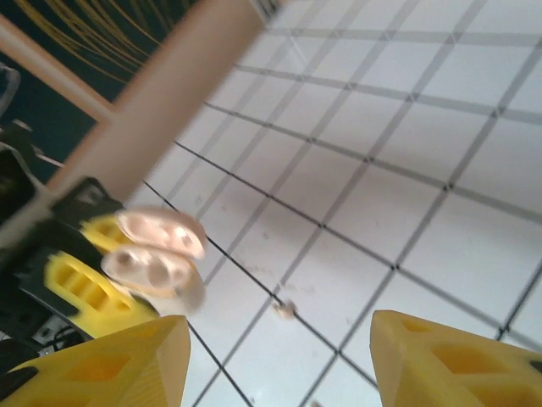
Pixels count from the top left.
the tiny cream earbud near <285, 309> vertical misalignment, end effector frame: Down 7.7 inches.
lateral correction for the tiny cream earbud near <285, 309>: Right.
